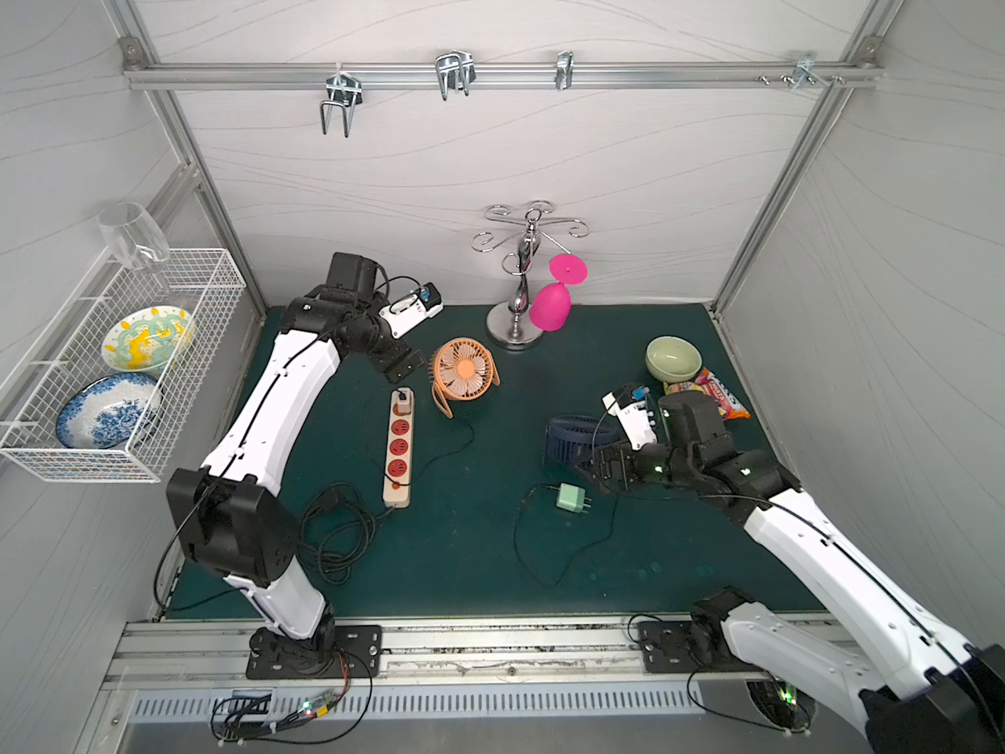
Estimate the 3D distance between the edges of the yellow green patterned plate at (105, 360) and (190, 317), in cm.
11.9
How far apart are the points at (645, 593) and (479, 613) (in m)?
0.28
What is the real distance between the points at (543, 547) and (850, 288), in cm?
71.6
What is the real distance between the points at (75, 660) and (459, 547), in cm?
57.0
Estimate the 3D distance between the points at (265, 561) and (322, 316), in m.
0.26
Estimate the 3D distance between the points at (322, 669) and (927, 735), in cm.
69.8
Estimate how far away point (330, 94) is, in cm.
80.3
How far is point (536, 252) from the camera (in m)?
1.00
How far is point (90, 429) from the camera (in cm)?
62.3
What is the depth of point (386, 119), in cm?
90.9
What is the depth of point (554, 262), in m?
0.94
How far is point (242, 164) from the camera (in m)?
0.97
